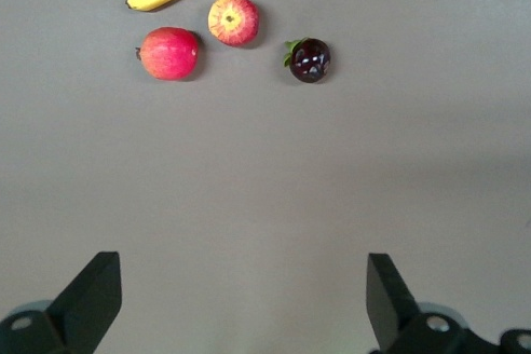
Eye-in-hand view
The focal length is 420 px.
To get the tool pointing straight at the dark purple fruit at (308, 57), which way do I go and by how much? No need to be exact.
You point straight at the dark purple fruit at (308, 57) after moving 6 cm right and 11 cm up.
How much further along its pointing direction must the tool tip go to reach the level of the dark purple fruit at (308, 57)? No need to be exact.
The axial distance from the jaws to the dark purple fruit at (308, 57) is 41 cm.
